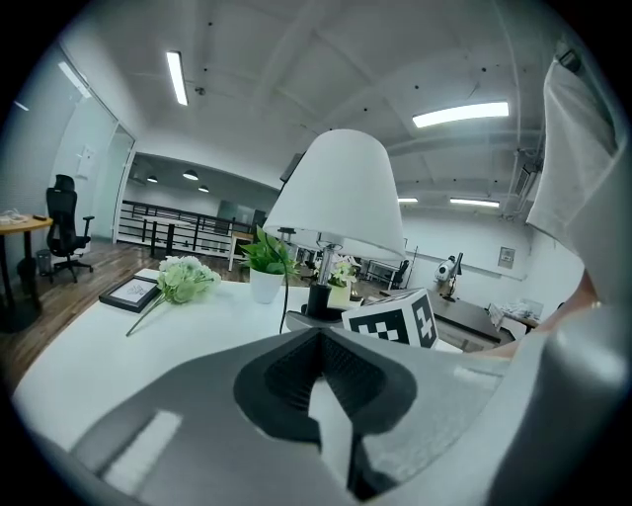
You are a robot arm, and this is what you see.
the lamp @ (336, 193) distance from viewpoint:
0.13 m
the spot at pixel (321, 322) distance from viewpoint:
0.19 m
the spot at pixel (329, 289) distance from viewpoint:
0.23 m
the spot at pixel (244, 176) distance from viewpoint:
3.15 m
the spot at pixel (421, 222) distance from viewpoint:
4.42 m
